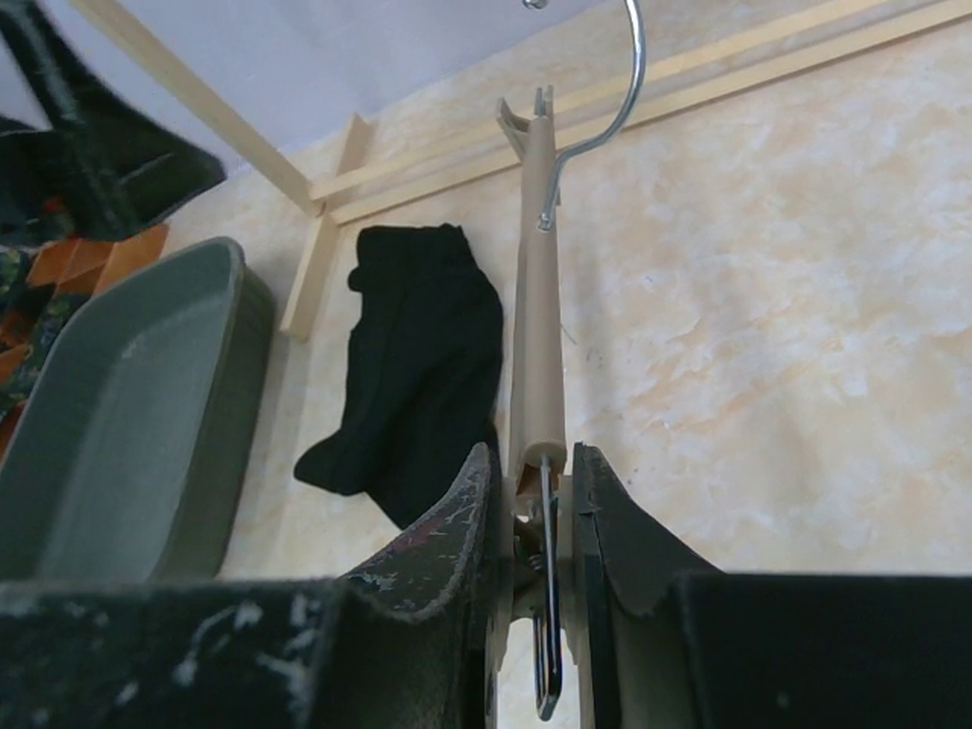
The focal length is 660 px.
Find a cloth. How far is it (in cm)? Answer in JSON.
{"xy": [424, 350], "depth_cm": 45.1}
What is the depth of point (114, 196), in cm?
29.0
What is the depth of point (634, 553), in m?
0.085
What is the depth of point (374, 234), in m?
0.539
